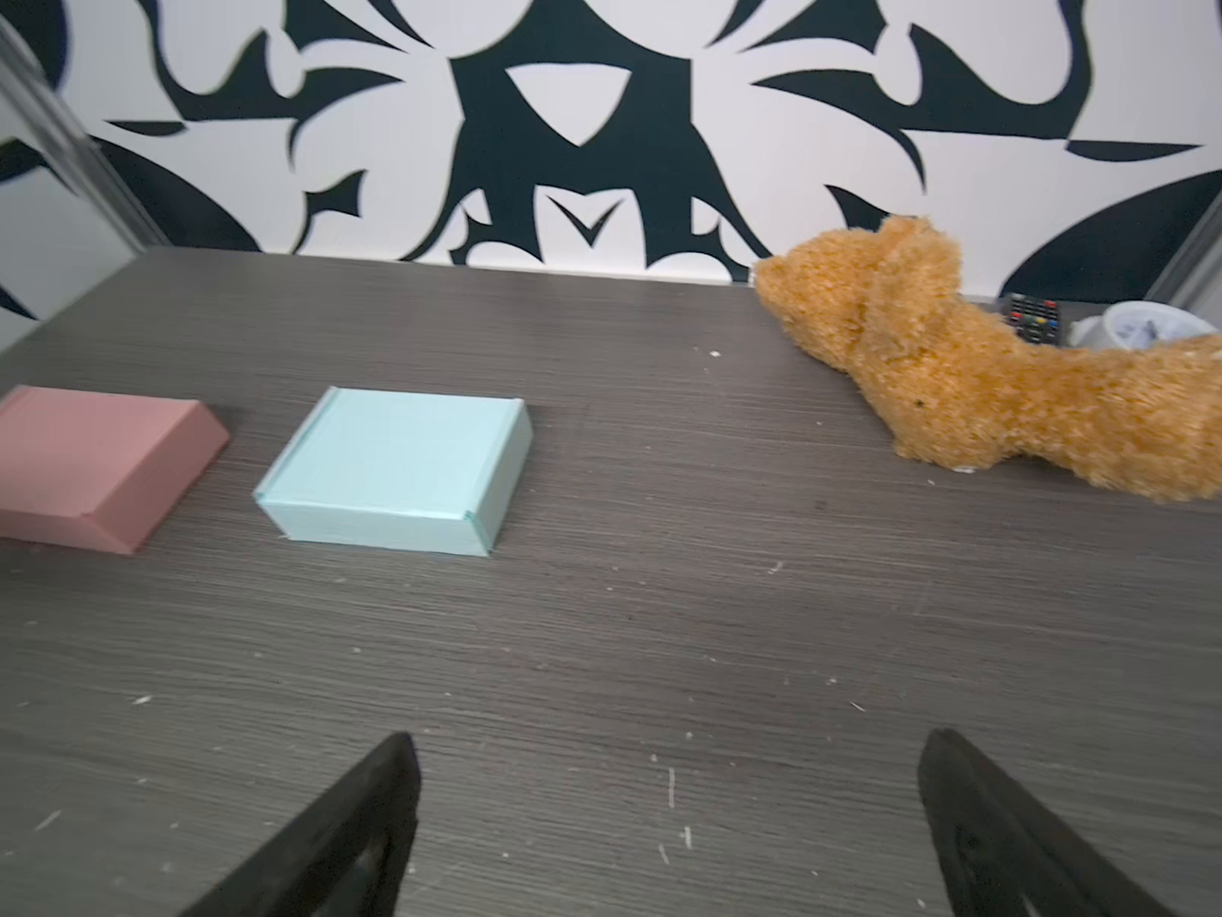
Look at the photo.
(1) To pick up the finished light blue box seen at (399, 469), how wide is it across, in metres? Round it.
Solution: 0.11 metres
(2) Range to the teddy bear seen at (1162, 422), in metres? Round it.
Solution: 0.23 metres
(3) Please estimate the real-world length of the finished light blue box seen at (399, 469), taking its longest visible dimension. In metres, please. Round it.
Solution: 0.16 metres
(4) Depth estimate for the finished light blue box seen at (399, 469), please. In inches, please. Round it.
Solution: 14 inches
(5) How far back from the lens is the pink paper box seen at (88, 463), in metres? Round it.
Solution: 0.36 metres
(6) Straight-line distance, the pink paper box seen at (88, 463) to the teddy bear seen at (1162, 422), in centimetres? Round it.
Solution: 65 centimetres
